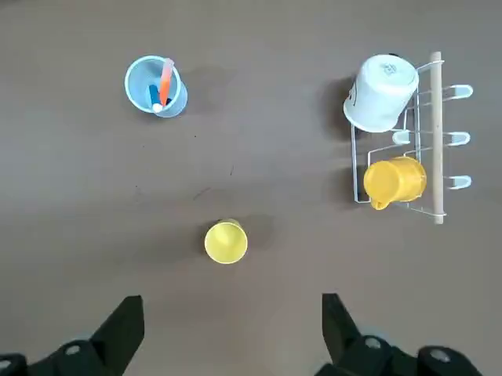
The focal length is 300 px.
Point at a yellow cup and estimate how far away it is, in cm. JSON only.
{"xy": [226, 241], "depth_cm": 59.6}
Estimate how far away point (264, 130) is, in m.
0.600
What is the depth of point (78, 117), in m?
0.589
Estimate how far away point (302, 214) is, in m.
0.622
